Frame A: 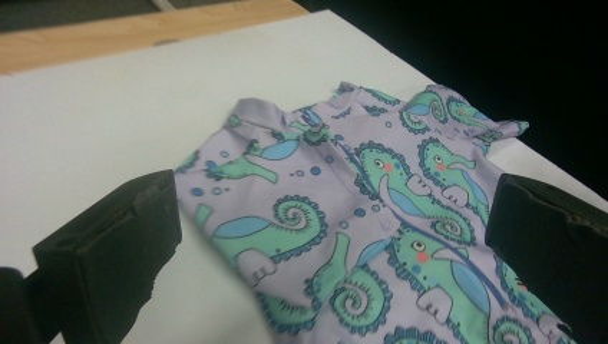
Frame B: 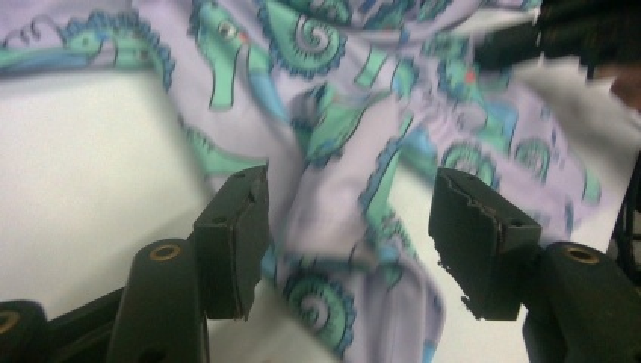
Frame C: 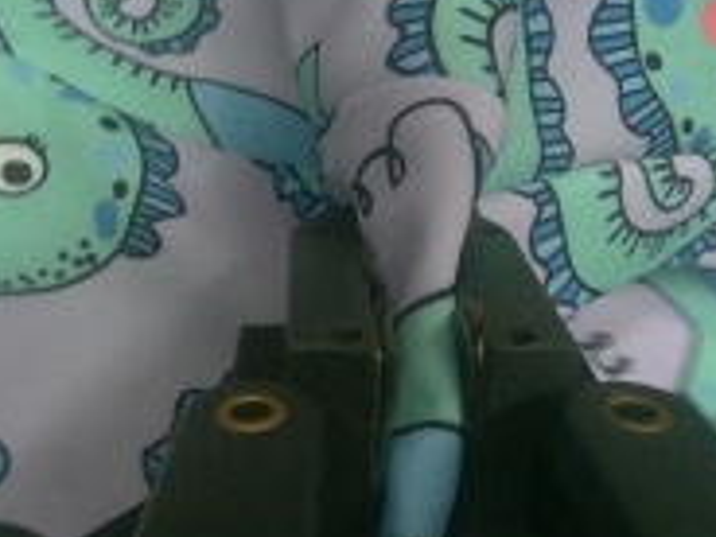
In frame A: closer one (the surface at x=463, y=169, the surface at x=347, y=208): The surface at x=347, y=208.
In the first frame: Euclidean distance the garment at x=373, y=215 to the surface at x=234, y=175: 107 millimeters.
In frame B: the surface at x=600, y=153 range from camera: 276 millimeters.
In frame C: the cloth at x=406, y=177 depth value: 94 millimeters.
